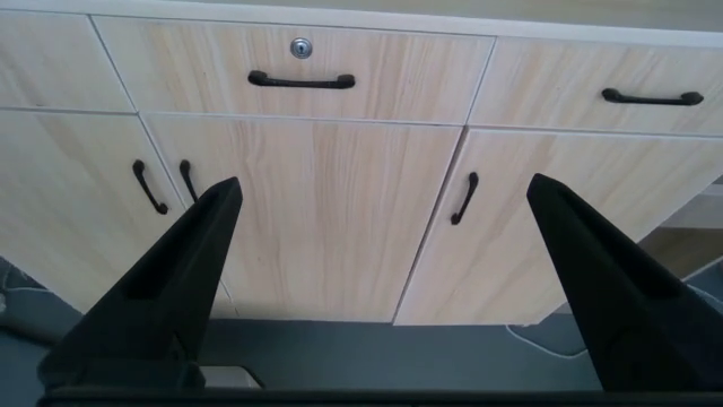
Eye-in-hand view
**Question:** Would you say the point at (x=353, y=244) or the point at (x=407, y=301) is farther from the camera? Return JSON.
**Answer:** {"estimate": "point at (x=407, y=301)"}

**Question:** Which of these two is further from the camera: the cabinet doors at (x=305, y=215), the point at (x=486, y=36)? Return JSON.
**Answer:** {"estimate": "cabinet doors at (x=305, y=215)"}

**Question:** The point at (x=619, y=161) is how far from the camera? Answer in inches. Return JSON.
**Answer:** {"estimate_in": 23.5}

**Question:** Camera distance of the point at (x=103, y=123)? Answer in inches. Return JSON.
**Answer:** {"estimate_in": 19.9}

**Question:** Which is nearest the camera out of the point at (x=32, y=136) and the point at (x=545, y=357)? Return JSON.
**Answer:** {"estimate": "point at (x=32, y=136)"}

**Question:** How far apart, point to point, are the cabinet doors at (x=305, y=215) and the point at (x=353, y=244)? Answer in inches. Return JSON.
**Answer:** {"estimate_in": 5.5}

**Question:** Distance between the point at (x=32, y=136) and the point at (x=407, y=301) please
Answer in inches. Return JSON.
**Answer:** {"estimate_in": 33.7}

